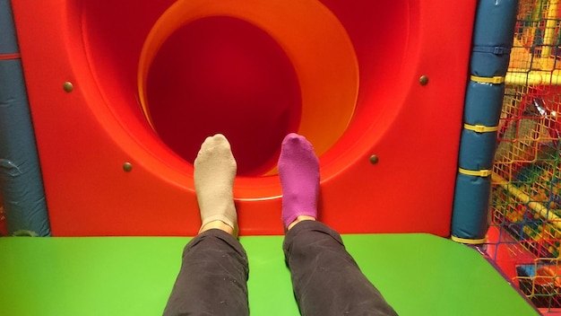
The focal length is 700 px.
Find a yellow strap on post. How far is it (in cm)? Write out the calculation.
Location: (469, 241)
Endpoints: (450, 238), (486, 241)
Size in pixels = √((486 - 450)² + (241 - 238)²) = 36 px
Real size ≈ 8.5 cm
Distance = focal length · real size / size in pixels = 700 · 8.5 / 36 = 165.3 cm
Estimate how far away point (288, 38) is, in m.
2.060
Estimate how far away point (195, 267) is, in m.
1.360
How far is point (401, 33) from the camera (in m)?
1.608
